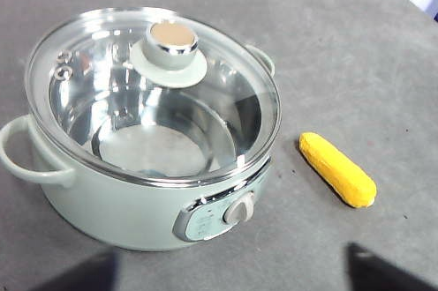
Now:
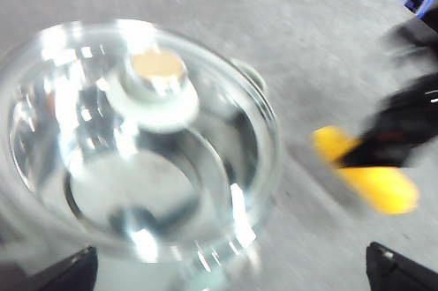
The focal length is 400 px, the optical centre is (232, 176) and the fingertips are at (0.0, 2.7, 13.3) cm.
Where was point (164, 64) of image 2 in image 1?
[178, 36]
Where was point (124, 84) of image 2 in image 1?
[143, 49]
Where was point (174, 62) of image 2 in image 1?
[187, 34]
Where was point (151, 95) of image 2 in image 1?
[165, 55]
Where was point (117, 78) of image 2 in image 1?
[139, 45]
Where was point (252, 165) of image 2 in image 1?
[255, 131]
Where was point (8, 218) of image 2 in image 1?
[45, 152]
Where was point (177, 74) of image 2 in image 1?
[190, 45]
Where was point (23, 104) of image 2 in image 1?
[63, 69]
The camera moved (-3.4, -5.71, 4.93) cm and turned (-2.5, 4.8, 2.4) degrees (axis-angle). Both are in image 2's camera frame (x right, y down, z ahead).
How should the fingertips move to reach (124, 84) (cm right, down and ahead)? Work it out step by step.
In image 1: (143, 49)
Lens distortion: small
Without the rotation = (143, 49) rotated by (2.5, -4.8, -2.4) degrees = (100, 31)
Disparity in y = 31 - 84 = -53 px
Pixels from centre = 31 - 176 = -145 px
Depth = (focal length * move down - pixels from centre * move ahead) / disparity = (400 * (-5.71) - (-145) * 4.93) / (-53) = (-2284 - (-714.85)) / (-53) = -1569.15 / (-53) = 29.6 cm
Right of the camera = (x - centre x) * depth / focal length = (124 - 232) * 29.6 / 400 = -8.0 cm
Down from the camera = (y - centre y) * depth / focal length = (84 - 176) * 29.6 / 400 = -6.8 cm
Offset = (right, down, depth) - fingertips = (-8.0, -6.8, 29.6) - (0.0, 2.7, 13.3) = (-8.0, -9.5, 16.3) cm
If I closed now, would that point be between the fingertips? no
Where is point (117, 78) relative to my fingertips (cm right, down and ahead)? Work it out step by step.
In image 1: (139, 45)
Lens distortion: small
Without the rotation = (139, 45) rotated by (2.5, -4.8, -2.4) degrees = (95, 27)
Disparity in y = 27 - 78 = -51 px
Pixels from centre = 27 - 176 = -149 px
Depth = (focal length * move down - pixels from centre * move ahead) / disparity = (400 * (-5.71) - (-149) * 4.93) / (-51) = (-2284 - (-734.57)) / (-51) = -1549.43 / (-51) = 30.4 cm
Right of the camera = (x - centre x) * depth / focal length = (117 - 232) * 30.4 / 400 = -8.7 cm
Down from the camera = (y - centre y) * depth / focal length = (78 - 176) * 30.4 / 400 = -7.4 cm
Offset = (right, down, depth) - fingertips = (-8.7, -7.4, 30.4) - (0.0, 2.7, 13.3) = (-8.7, -10.1, 17.1) cm
If I closed now, would that point be between the fingertips? no
